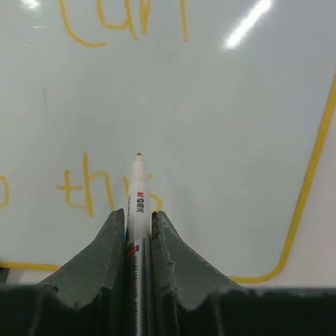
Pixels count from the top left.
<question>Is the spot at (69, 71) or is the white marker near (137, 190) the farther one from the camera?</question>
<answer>The spot at (69, 71)</answer>
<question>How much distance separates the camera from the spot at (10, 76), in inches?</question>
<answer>9.6 in</answer>
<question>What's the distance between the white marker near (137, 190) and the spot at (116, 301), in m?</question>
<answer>0.082 m</answer>
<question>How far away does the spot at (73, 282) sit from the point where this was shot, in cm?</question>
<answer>7.7 cm</answer>
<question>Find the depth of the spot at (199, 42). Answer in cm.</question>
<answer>24.5 cm</answer>
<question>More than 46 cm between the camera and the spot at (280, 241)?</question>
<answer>No</answer>
